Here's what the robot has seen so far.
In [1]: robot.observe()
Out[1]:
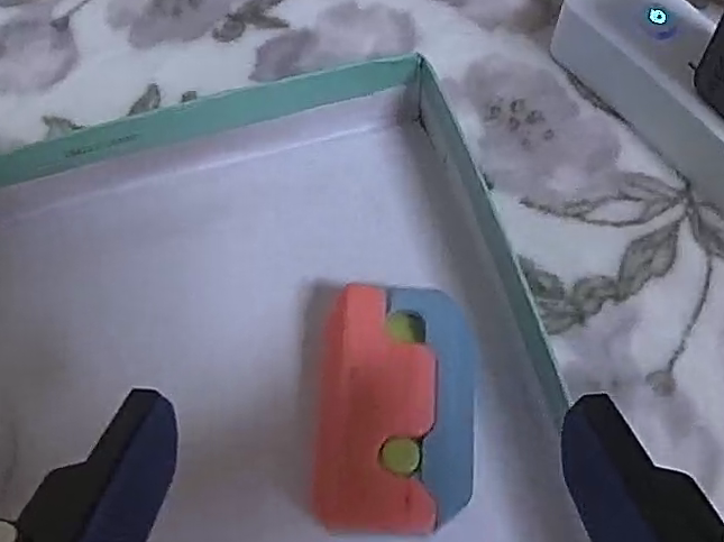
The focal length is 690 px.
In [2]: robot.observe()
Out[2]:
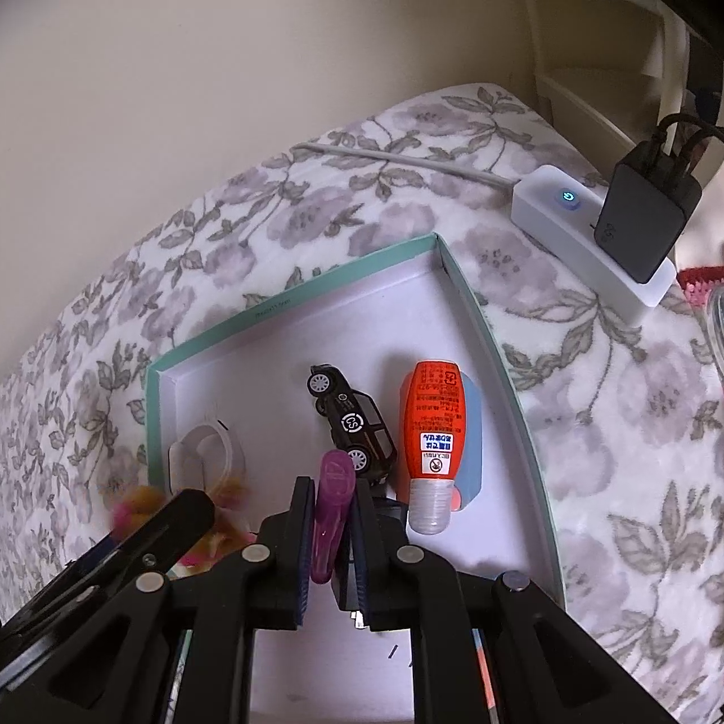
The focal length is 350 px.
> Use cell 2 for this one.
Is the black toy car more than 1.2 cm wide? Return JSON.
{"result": true}
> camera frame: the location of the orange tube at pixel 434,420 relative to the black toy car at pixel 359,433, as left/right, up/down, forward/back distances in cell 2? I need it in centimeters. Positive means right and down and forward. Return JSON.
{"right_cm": 3.0, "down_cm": -0.7, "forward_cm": -2.3}
